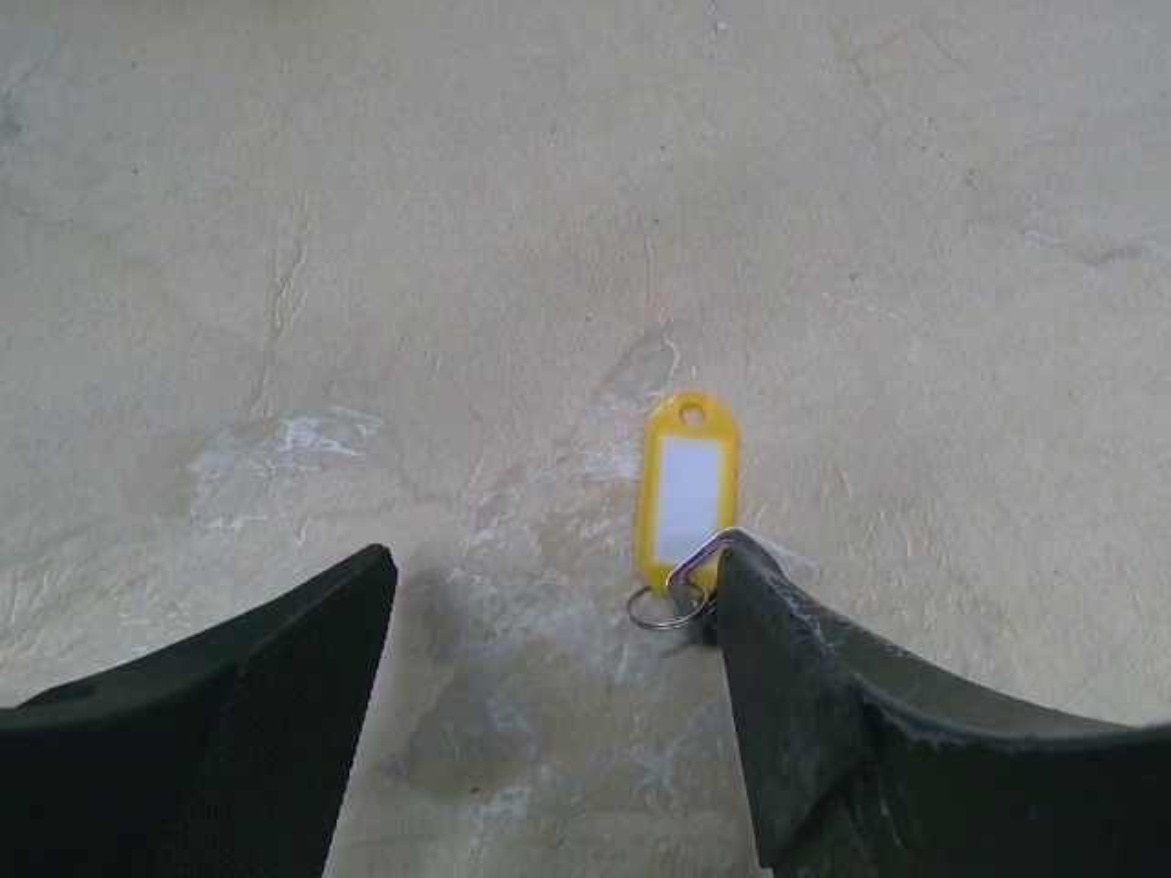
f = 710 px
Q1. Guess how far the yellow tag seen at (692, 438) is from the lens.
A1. around 169 millimetres

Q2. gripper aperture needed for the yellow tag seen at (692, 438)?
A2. around 22 millimetres

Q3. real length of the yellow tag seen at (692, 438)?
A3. around 41 millimetres

